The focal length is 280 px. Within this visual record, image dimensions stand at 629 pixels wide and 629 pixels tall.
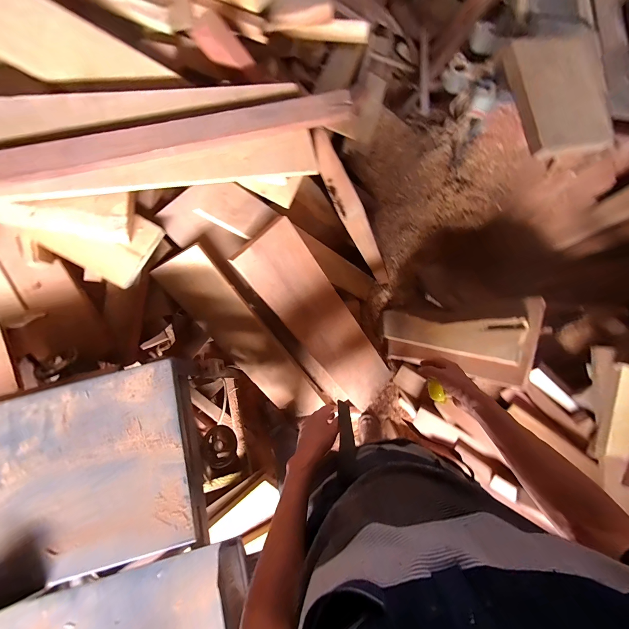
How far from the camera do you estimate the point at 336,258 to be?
3.832 ft

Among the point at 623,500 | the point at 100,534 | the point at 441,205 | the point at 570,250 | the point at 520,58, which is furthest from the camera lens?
the point at 441,205

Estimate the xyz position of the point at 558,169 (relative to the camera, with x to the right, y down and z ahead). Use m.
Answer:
(1.053, -0.624, 1.190)

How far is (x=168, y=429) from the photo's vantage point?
0.635 meters

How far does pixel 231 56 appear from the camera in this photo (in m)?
0.775

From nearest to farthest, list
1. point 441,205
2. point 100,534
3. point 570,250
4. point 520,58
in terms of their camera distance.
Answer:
point 100,534 < point 520,58 < point 570,250 < point 441,205

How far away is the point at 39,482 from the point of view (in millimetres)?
612

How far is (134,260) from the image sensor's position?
0.813 meters

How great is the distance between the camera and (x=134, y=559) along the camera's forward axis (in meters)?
0.582

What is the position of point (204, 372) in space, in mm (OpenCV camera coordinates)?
(-360, 189, 901)

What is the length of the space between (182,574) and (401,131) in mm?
1877

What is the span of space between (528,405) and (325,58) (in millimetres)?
1648

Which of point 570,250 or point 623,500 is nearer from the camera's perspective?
point 623,500

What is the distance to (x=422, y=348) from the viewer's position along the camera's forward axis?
45.10 inches

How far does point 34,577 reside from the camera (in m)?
0.567

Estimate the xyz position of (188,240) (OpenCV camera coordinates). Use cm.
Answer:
(-40.3, -23.6, 87.8)

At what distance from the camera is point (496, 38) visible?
105.9 centimetres

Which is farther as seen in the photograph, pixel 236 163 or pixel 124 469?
pixel 236 163

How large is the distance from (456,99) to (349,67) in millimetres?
522

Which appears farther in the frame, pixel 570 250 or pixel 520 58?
pixel 570 250

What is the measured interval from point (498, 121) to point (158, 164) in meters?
1.356

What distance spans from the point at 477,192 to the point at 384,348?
0.845 m

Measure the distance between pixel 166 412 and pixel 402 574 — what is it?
58.2cm
